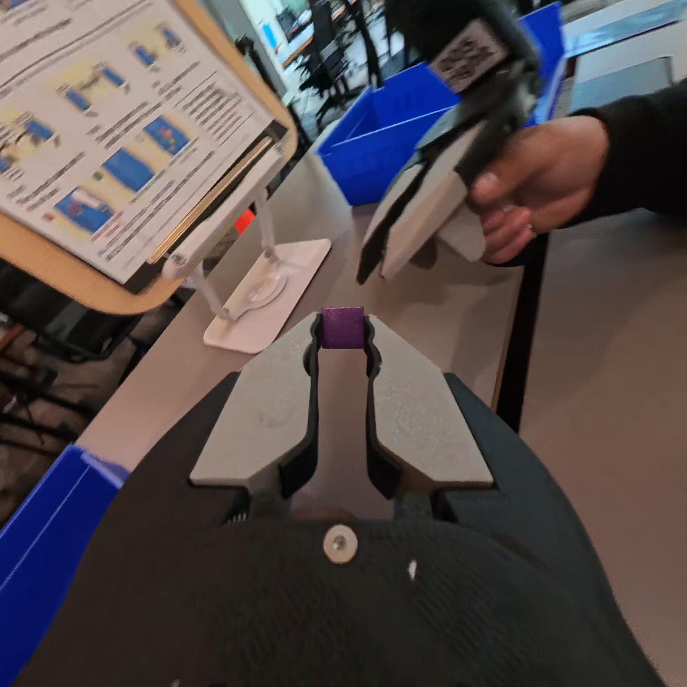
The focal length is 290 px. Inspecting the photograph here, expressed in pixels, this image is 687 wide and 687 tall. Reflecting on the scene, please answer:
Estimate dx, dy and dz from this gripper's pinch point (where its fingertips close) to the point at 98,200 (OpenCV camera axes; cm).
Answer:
(-22.2, -11.5, 10.9)

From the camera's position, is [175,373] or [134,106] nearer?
[134,106]

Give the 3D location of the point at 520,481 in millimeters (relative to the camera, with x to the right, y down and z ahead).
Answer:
(39, 30, 64)

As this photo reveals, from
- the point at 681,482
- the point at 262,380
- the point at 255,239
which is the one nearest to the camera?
the point at 262,380

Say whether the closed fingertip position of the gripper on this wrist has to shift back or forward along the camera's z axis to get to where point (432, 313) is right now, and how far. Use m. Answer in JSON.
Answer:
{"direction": "forward", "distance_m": 0.149}

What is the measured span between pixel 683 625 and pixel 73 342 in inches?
80.05

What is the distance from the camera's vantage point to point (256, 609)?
0.043 meters

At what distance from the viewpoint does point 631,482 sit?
16.8 centimetres

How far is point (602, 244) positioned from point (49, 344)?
6.901 feet

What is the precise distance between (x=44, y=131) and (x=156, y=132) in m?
0.087

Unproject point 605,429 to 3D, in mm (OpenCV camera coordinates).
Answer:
(169, 56, 187)

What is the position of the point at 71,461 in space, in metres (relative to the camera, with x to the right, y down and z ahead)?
(-0.253, 0.110, 0.268)

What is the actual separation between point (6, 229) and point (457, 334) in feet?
1.272

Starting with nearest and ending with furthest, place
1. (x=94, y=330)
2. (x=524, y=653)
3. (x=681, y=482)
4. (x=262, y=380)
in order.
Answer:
(x=524, y=653)
(x=262, y=380)
(x=681, y=482)
(x=94, y=330)

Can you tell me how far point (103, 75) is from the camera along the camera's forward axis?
0.888 ft

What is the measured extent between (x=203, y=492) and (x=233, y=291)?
510 mm

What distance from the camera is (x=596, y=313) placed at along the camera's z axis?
0.753 feet

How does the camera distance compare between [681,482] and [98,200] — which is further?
[98,200]

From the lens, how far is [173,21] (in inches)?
12.22

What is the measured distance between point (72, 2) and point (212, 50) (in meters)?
0.122

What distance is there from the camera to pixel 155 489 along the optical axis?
0.201 feet

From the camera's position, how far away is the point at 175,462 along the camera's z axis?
67mm

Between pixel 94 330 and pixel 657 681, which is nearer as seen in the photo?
pixel 657 681

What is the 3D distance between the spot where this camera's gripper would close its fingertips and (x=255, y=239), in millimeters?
544

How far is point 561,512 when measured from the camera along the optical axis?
58mm

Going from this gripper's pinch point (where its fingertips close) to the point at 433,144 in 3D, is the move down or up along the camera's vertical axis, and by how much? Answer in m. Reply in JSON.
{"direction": "up", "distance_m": 0.121}

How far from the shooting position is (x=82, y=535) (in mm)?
275
